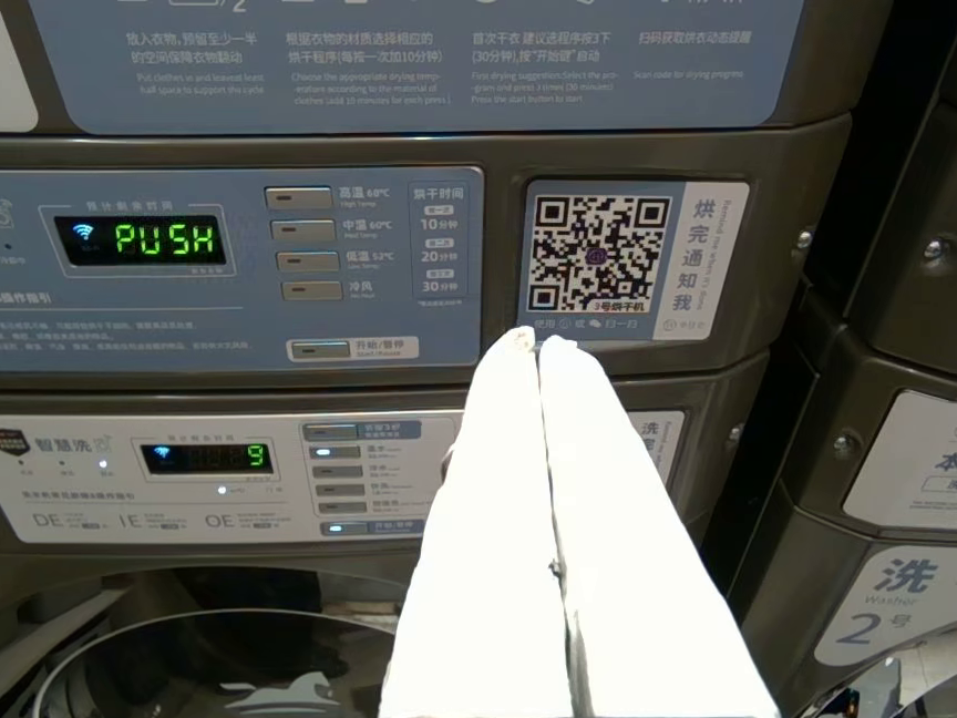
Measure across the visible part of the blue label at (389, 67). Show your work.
True span ≈ 28.0 cm
Edges: (53, 67), (785, 67)
Apparent span = 785 - 53 = 732 px
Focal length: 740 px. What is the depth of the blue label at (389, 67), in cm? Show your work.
Distance = focal length × true span / apparent span = 740 × 28.0 / 732 = 28.3 cm
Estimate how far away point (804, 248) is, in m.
0.371
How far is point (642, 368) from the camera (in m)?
0.383
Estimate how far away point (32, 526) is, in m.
0.441
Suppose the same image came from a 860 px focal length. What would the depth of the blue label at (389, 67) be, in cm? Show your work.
Distance = focal length × true span / apparent span = 860 × 28.0 / 732 = 32.9 cm
